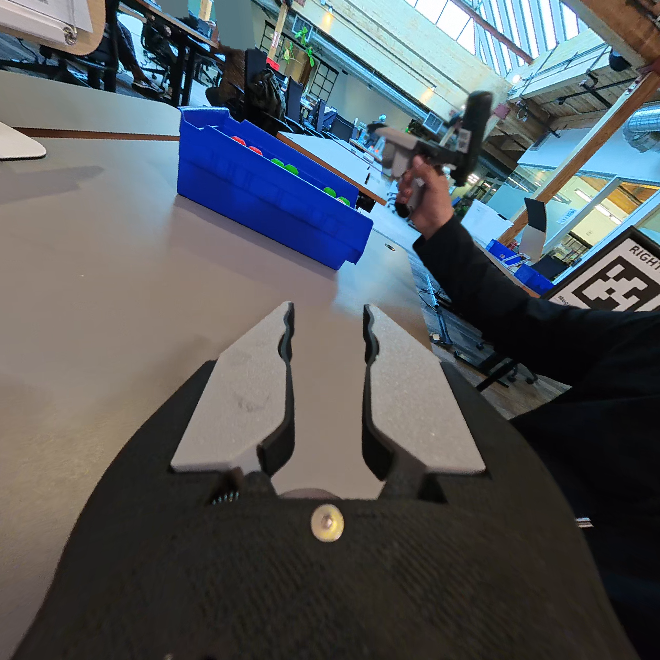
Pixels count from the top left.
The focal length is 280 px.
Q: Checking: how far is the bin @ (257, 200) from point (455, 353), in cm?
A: 235.0 cm
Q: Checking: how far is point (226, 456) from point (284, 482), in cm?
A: 13.8 cm
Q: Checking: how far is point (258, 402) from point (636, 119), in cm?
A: 545.2 cm
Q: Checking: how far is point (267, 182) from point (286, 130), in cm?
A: 198.9 cm
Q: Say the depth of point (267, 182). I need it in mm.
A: 377 mm
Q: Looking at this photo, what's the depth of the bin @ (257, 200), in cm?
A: 39.4 cm
